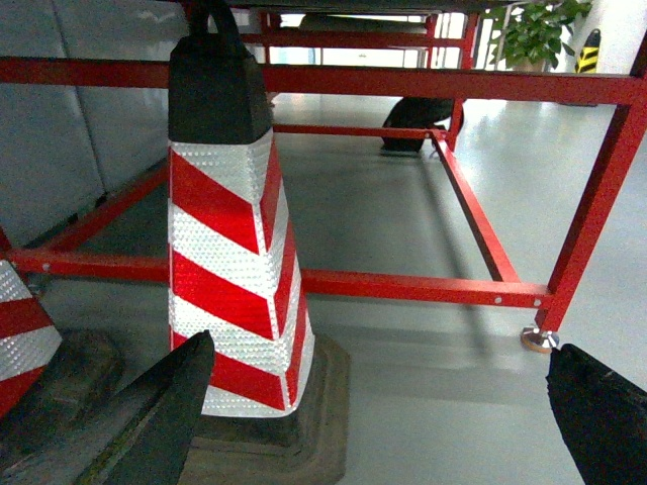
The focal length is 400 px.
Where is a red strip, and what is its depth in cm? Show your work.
Location: (196, 192)
Opposite edges: (171, 175), (255, 233)
Size in pixels = √((255 − 171)² + (233 − 175)²) = 102 px
Actual size ≈ 12.1 cm
Distance = focal length × actual size / size in pixels = 400 × 12.1 / 102 = 47.5 cm
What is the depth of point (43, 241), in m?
1.13
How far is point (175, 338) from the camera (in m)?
0.57
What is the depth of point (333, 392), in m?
0.75
